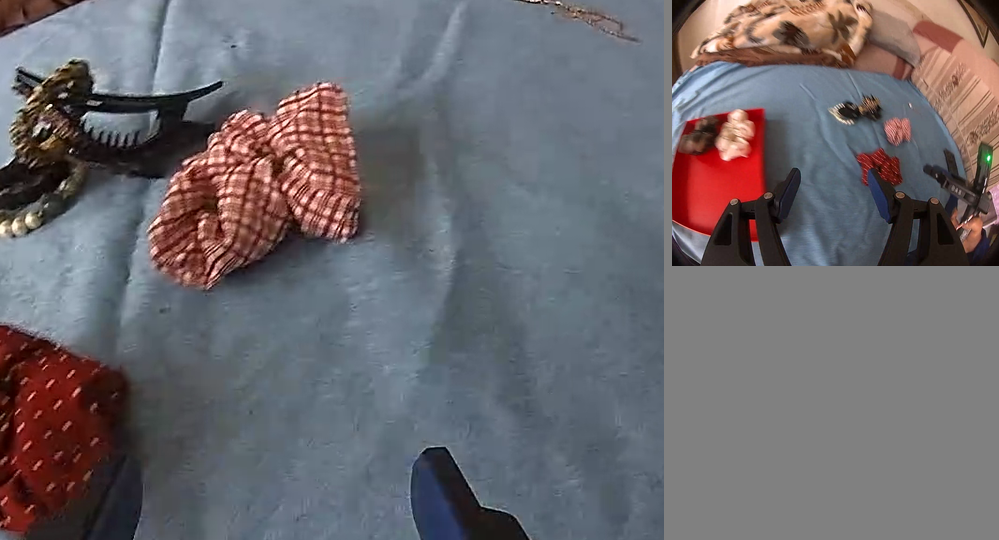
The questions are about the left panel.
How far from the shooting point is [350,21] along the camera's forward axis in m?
0.328

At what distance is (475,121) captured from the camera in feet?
0.830

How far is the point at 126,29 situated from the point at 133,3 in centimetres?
5.3

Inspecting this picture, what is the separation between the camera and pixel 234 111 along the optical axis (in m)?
0.291

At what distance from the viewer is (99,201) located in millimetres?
271

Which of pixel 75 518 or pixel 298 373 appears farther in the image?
pixel 298 373

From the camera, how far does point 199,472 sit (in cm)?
17.4

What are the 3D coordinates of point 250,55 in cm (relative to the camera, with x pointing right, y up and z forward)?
(-4.6, 12.9, 32.5)

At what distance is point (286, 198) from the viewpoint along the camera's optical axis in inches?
8.42

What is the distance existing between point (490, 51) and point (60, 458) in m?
0.276

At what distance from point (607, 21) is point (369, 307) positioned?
241 mm

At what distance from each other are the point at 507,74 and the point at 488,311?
14.3 centimetres

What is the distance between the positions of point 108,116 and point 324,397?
229 millimetres

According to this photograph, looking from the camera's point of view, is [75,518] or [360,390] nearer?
[75,518]

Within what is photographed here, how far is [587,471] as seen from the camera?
150 millimetres

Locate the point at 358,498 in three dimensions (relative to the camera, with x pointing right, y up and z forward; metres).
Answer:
(0.009, -0.067, 0.160)

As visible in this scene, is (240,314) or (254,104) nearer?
(240,314)

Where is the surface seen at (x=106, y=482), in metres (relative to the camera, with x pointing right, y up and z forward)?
(-0.038, -0.036, 0.089)

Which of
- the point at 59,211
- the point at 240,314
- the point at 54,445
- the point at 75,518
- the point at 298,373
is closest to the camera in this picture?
the point at 75,518

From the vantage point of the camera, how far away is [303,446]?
17.4cm

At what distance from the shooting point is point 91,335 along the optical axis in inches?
8.60

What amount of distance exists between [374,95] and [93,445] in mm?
205

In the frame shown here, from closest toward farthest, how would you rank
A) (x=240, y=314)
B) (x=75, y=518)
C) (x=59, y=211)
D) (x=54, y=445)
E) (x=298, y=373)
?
(x=75, y=518), (x=54, y=445), (x=298, y=373), (x=240, y=314), (x=59, y=211)
